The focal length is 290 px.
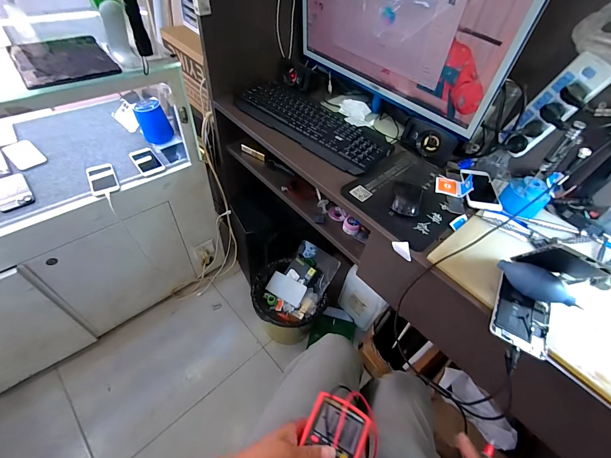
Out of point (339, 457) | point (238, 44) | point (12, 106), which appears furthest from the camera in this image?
point (238, 44)

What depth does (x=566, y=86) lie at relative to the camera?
52.8 centimetres

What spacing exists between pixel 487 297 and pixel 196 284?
3.667ft

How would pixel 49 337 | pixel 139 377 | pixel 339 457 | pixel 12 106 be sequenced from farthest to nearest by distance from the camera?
pixel 139 377, pixel 49 337, pixel 12 106, pixel 339 457

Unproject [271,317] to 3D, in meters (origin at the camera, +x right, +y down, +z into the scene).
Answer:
(-0.111, 0.291, 0.972)

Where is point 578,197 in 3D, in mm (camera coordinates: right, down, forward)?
(544, -63, 587)

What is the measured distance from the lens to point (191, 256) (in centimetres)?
115.0

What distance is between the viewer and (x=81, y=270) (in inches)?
34.60

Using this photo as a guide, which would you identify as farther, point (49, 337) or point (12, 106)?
point (49, 337)

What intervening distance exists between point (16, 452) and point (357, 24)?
1.52 meters

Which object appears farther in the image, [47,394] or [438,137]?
[47,394]

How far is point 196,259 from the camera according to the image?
46.22 inches

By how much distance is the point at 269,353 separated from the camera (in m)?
1.10

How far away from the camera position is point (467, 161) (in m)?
0.72

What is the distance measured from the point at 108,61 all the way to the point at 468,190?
33.56 inches

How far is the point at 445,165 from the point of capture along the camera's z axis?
2.262ft

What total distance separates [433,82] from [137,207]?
851mm

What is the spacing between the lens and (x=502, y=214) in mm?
596

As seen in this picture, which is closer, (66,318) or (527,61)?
(527,61)

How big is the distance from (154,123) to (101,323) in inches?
28.12

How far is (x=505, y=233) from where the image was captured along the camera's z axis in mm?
573

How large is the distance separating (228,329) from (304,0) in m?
1.13

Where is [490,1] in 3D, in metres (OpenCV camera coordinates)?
(0.311, -0.383, 0.496)
